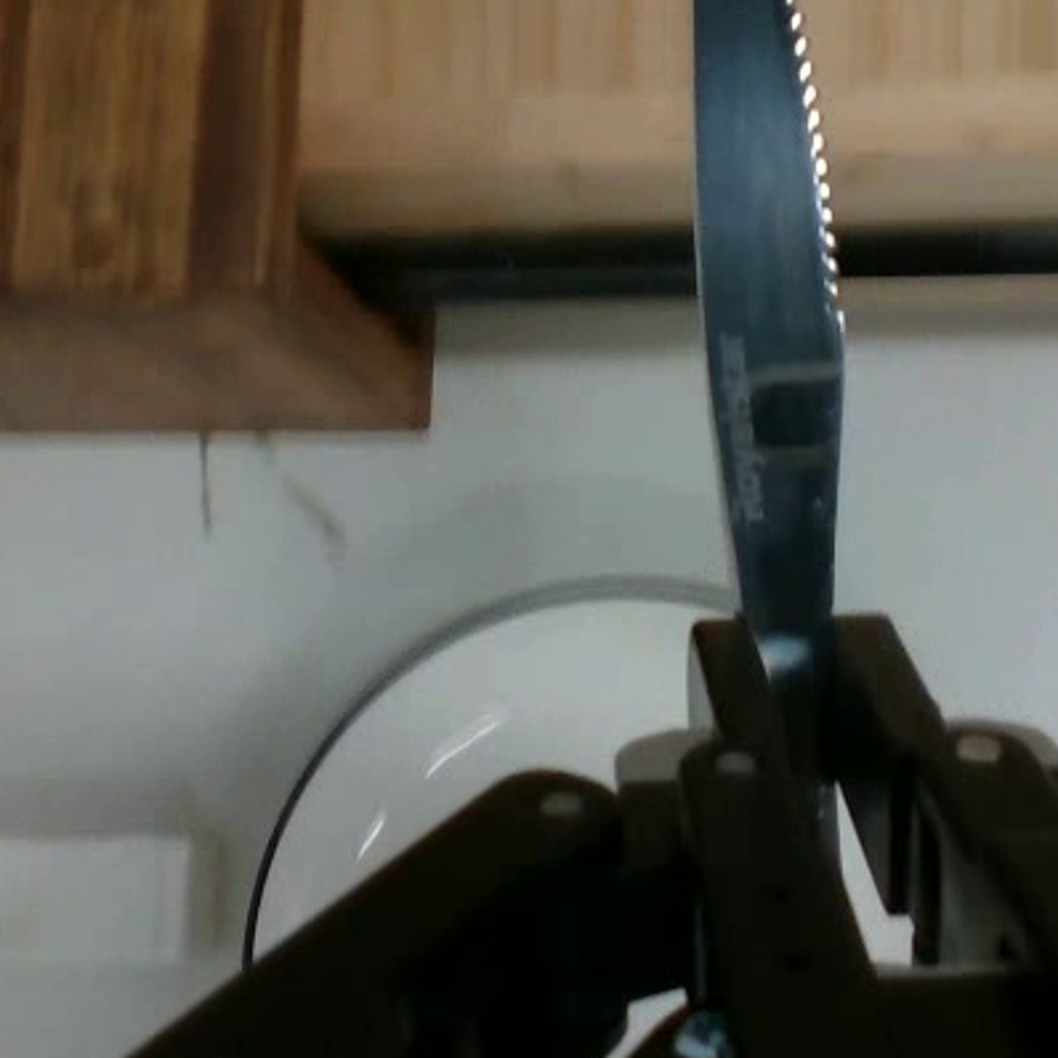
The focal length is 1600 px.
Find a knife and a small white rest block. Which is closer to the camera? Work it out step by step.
Knife: at (764, 219), depth ≈ 18.1 cm
Small white rest block: at (102, 897), depth ≈ 40.8 cm
Compare the depths: 18.1 < 40.8
Closer: knife
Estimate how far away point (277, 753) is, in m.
0.427
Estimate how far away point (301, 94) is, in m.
0.319
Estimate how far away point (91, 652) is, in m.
0.442
